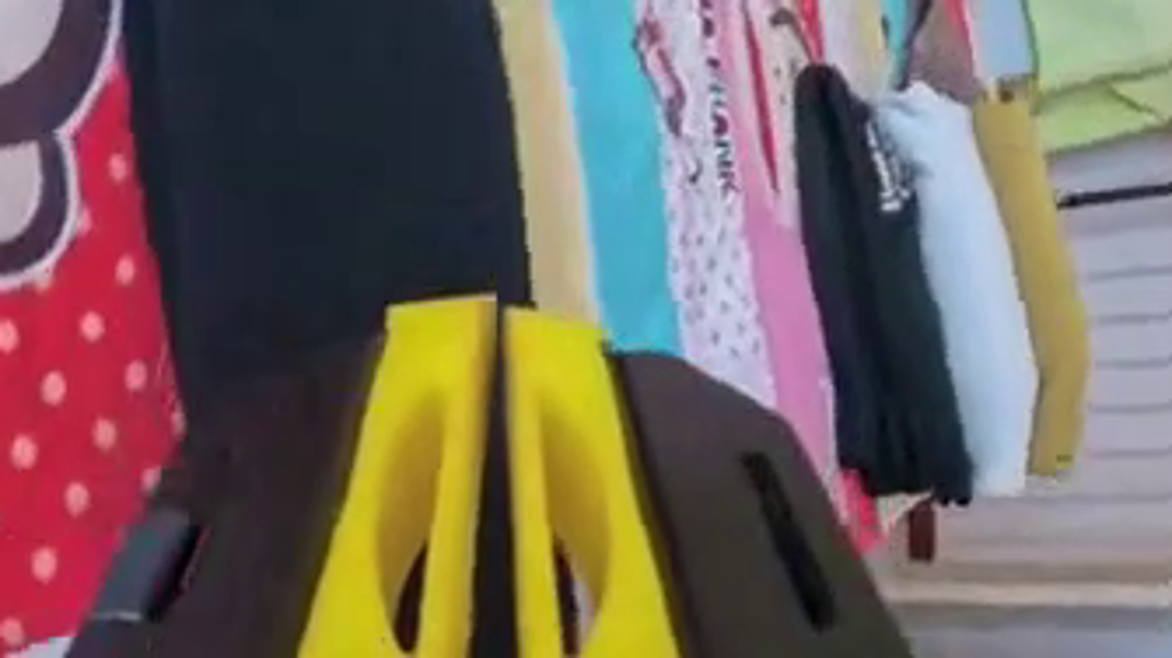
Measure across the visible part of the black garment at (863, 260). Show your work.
Actual span ≈ 28.9 cm
Opposite edges: (824, 68), (911, 493)
Span in the image = √((911 - 824)² + (493 - 68)²) = 434 px
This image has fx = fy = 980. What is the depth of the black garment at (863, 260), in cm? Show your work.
Depth = focal length · actual span / span in the image = 980 · 28.9 / 434 = 65.3 cm
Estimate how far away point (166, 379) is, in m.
0.236
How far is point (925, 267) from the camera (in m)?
0.625
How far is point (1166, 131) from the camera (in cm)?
183.4
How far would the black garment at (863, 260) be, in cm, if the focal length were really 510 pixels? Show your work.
Depth = focal length · actual span / span in the image = 510 · 28.9 / 434 = 34.0 cm
